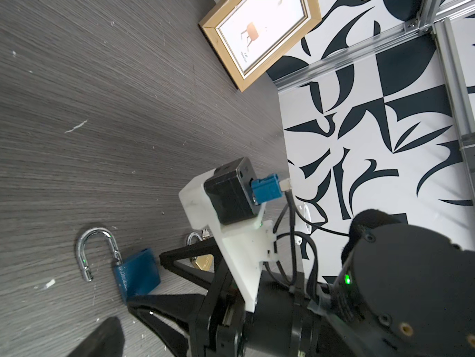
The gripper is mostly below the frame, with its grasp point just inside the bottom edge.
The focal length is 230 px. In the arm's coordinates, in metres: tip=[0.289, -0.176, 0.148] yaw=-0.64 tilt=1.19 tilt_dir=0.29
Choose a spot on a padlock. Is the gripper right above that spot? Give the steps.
Padlock: pixel (136, 271)
Where the gripper would land: (57, 317)
Gap right in the image ≈ 0.053 m
Gap up in the image ≈ 0.032 m
Image right, in the arm's axes = (cos(yaw), sin(yaw)) = (cos(-0.64), sin(-0.64)) = (0.802, -0.597)
Image up, in the arm's axes = (-sin(yaw), cos(yaw)) = (0.597, 0.802)
Move = gap right * image right + gap up * image up = 0.053 * (0.802, -0.597) + 0.032 * (0.597, 0.802) = (0.062, -0.006) m
New position = tip + move = (0.289, -0.176) + (0.062, -0.006) = (0.351, -0.182) m
Distance to move = sqrt(0.062^2 + (-0.006)^2) = 0.062 m
Lined up (within 0.02 m)? 0.062 >= 0.02, so no
